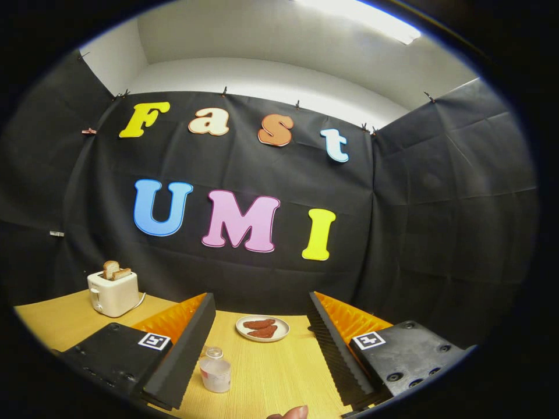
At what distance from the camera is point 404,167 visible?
3.012ft

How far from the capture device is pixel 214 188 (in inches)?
33.75

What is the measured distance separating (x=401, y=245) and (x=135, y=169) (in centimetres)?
145.9

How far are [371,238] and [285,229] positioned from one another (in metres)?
0.523

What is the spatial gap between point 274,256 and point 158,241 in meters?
0.555

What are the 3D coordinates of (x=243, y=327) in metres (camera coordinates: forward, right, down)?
(0.490, -0.109, 0.433)

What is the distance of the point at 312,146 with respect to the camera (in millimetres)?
1046

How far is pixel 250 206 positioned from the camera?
2.893 ft

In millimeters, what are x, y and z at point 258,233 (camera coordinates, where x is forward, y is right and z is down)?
(866, -94, 127)

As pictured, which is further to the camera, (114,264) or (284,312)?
(284,312)

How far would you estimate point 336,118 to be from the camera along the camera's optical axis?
115.7 centimetres

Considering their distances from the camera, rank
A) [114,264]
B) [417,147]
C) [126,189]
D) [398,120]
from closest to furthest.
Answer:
[114,264] → [126,189] → [417,147] → [398,120]

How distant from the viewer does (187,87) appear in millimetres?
1015

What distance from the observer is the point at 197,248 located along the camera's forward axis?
0.787m

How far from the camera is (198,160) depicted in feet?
2.838

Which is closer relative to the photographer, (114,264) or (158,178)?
(114,264)

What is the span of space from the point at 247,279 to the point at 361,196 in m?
0.815

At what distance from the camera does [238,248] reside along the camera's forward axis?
83.0 centimetres

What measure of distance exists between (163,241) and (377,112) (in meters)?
2.102

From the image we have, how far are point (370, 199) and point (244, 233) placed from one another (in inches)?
30.53

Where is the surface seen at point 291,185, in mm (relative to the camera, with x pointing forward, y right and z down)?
(954, 61, -136)

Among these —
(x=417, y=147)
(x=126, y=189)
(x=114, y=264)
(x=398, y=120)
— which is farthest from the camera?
(x=398, y=120)
